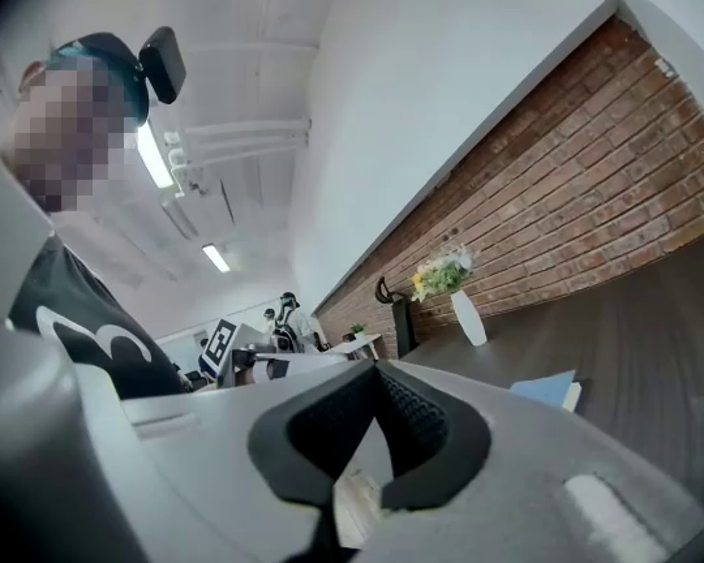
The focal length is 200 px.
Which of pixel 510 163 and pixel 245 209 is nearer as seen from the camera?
pixel 510 163

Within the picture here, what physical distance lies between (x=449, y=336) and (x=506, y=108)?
3.065 ft

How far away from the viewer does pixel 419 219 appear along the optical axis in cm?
99.4

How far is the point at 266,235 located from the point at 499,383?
13.042 ft

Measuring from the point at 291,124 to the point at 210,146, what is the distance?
29.22 inches

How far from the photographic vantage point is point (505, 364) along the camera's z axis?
1.333 feet

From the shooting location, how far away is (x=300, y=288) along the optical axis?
4312mm

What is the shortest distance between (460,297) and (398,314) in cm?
61.2

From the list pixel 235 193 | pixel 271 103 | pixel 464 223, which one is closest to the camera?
pixel 464 223

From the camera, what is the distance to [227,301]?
4169 mm

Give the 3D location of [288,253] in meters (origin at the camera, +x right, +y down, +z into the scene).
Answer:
(-1.411, -0.609, 4.297)

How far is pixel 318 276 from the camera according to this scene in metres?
2.708

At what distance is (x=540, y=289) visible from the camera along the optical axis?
54.6 centimetres

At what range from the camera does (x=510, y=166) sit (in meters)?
0.496

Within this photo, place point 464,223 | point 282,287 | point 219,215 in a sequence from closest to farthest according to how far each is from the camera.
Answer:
point 464,223, point 219,215, point 282,287

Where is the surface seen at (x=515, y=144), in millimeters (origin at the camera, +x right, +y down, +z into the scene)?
(553, -472, 445)

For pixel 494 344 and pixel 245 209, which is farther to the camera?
pixel 245 209

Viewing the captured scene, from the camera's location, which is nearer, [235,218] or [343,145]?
[343,145]

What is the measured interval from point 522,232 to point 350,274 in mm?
1494

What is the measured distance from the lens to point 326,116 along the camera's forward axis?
1.230 m

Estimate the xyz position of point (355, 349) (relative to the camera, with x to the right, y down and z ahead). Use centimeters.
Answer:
(2.4, 65.4, 184.1)

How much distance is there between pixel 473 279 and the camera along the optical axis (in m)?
0.813

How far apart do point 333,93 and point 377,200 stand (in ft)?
3.000
